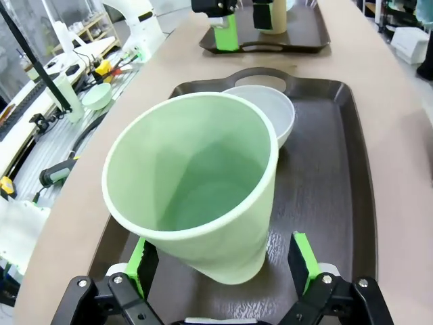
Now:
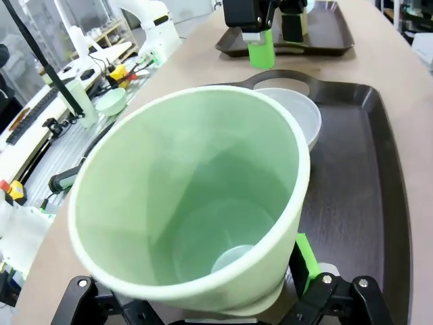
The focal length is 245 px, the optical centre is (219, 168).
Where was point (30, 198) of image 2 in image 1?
[20, 193]
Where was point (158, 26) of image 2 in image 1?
[142, 22]
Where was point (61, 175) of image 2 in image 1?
[51, 169]
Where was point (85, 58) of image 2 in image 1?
[70, 53]
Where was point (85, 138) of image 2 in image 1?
[72, 133]
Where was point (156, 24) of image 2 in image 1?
[140, 20]
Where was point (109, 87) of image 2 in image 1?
[94, 82]
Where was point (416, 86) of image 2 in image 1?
[387, 81]
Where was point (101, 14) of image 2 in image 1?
[83, 8]
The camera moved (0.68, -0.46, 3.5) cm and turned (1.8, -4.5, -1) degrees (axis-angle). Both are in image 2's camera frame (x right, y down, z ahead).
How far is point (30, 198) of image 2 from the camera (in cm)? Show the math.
Same point in image 1: (20, 193)
Lens distortion: too large to triangulate
Depth ≈ 61.0 cm
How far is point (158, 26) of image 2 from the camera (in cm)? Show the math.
Same point in image 1: (142, 22)
Lens distortion: too large to triangulate
Depth ≈ 75.8 cm
